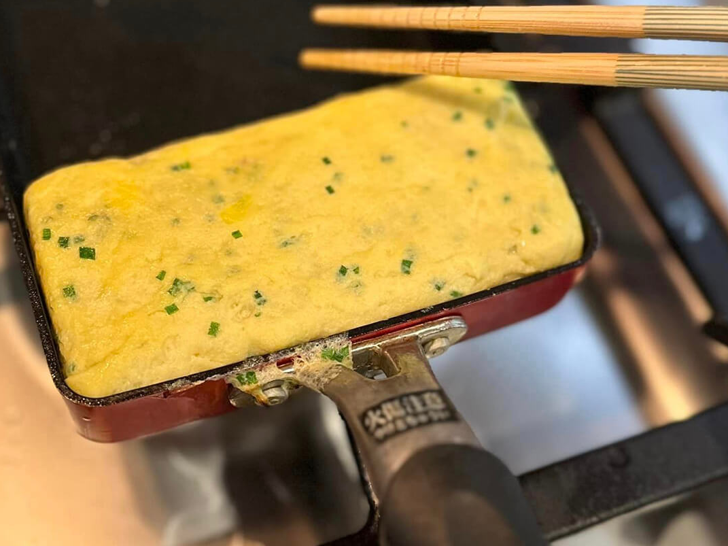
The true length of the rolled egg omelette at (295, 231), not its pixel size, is 130 mm.
